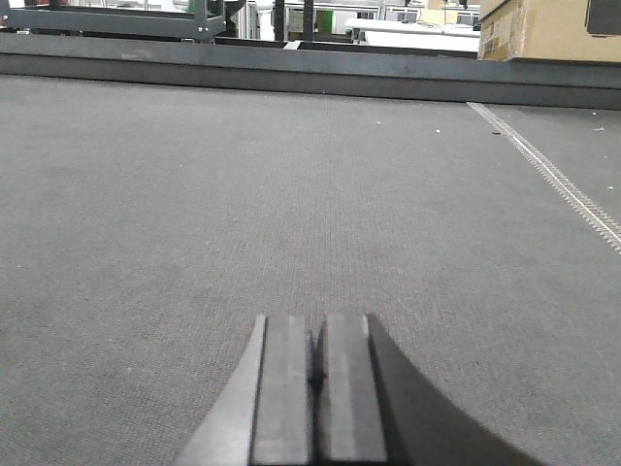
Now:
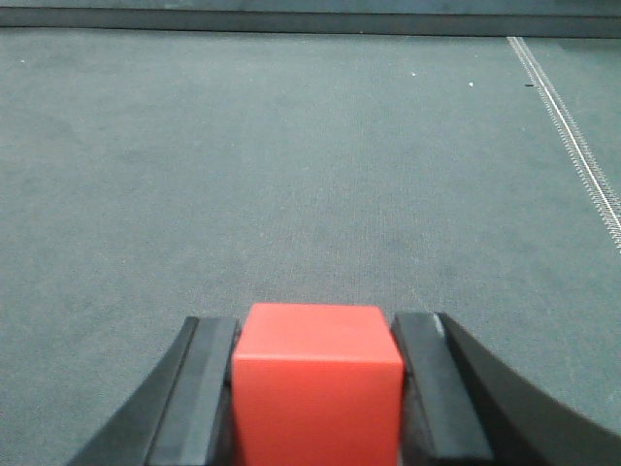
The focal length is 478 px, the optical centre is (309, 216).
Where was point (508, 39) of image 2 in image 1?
[468, 103]
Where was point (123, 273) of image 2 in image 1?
[14, 277]
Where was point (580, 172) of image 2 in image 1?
[567, 199]
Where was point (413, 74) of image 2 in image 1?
[378, 122]
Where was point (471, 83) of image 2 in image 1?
[437, 130]
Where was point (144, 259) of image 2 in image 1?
[47, 264]
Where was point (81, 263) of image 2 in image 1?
out of view
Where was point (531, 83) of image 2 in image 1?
[498, 132]
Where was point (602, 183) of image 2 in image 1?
[592, 208]
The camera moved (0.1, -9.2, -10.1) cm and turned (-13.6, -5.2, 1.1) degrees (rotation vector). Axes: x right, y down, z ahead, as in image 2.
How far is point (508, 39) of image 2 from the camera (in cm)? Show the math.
Same point in image 1: (468, 103)
Lens distortion: small
Corrected for the turn = (468, 103) rotated by (13.6, 5.2, -1.1) degrees = (532, -38)
Parallax in y = -38 - 39 = -77 px
Pixels from centre = -38 - 216 = -254 px
Depth = (focal length × move down - pixels from centre × move ahead) / parallax = (478 × (-9.2) - (-254) × (-10.1)) / (-77) = (-4397.6 - 2565.4) / (-77) = -6963 / (-77) = 90.4 cm
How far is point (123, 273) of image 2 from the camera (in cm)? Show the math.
Same point in image 1: (14, 277)
Lens distortion: small
Corrected for the turn = (14, 277) rotated by (13.6, 5.2, -1.1) degrees = (72, 168)
Parallax in y = 168 - 273 = -105 px
Pixels from centre = 168 - 216 = -48 px
Depth = (focal length × move down - pixels from centre × move ahead) / parallax = (478 × (-9.2) - (-48) × (-10.1)) / (-105) = (-4397.6 - 484.8) / (-105) = -4882.4 / (-105) = 46.5 cm
